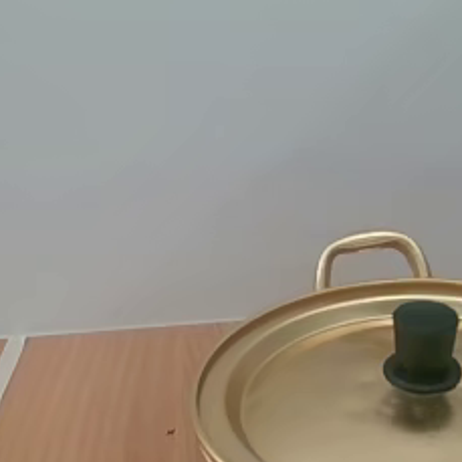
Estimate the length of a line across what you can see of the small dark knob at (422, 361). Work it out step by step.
Actual size: about 3.3 cm
Edge pixels: (422, 301), (422, 394)
Apparent size = 394 - 301 = 93 px
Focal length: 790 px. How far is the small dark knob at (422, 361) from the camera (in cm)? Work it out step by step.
Depth = focal length * actual size / apparent size = 790 * 3.3 / 93 = 28.0 cm
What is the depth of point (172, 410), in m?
0.418
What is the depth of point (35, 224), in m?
0.466
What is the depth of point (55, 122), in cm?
43.6
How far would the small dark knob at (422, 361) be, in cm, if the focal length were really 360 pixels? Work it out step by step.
Depth = focal length * actual size / apparent size = 360 * 3.3 / 93 = 12.8 cm
